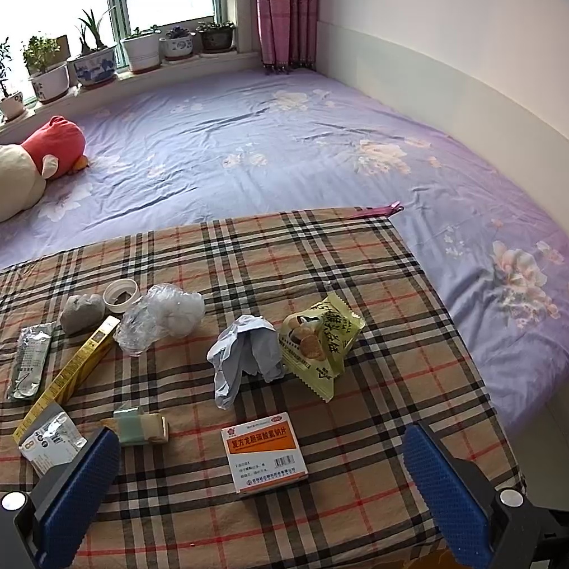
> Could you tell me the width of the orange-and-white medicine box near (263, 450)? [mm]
50
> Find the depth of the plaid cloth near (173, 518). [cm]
21.2
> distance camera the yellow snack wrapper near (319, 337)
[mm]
254
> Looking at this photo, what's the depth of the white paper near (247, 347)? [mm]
253
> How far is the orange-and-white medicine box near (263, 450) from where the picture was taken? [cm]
22.7
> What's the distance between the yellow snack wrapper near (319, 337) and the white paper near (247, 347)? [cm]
5.4
